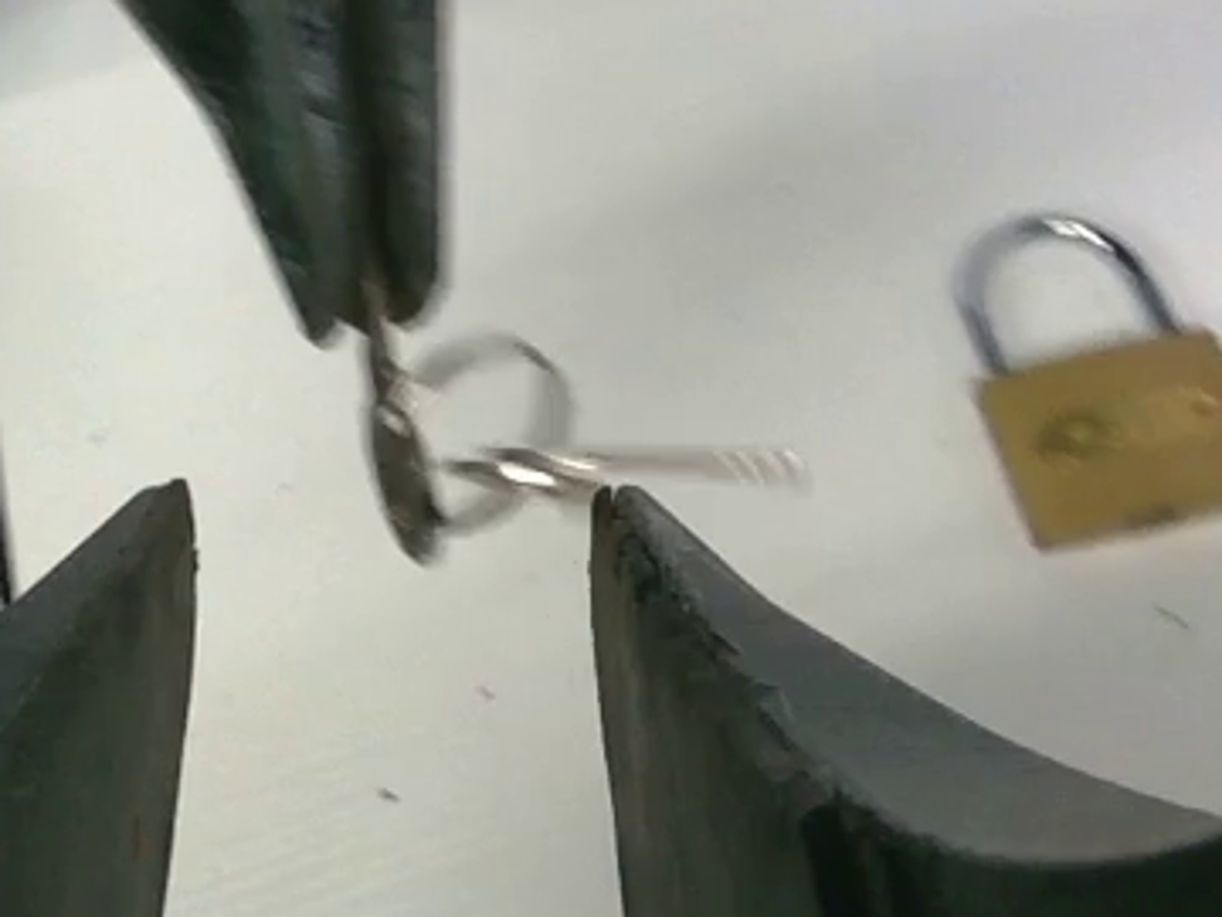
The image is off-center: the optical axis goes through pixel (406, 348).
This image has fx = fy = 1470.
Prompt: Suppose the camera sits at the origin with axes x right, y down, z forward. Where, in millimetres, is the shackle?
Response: (195, -37, 446)

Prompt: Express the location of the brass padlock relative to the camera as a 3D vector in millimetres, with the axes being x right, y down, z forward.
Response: (195, 22, 395)

